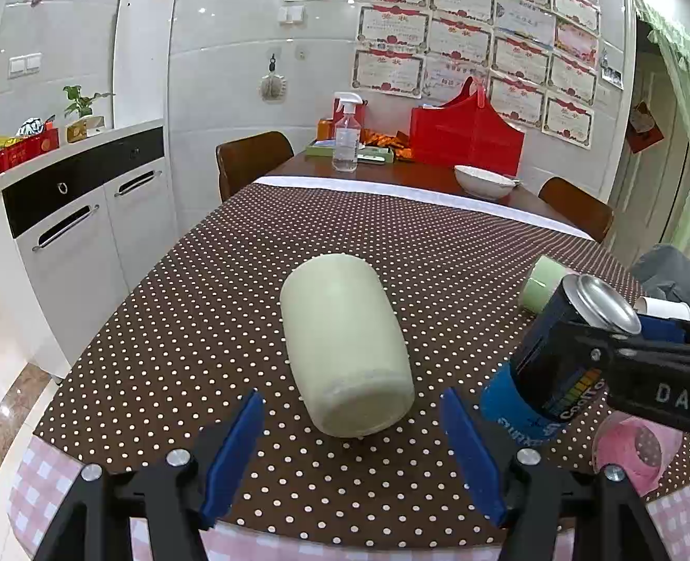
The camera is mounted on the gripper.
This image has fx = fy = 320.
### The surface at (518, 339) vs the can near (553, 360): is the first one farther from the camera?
yes

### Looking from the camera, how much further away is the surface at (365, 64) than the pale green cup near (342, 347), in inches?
36.0 inches

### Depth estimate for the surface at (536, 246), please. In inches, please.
20.2 inches

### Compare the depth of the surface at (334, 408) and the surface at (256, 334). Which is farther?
the surface at (256, 334)

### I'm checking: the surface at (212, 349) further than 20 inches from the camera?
no

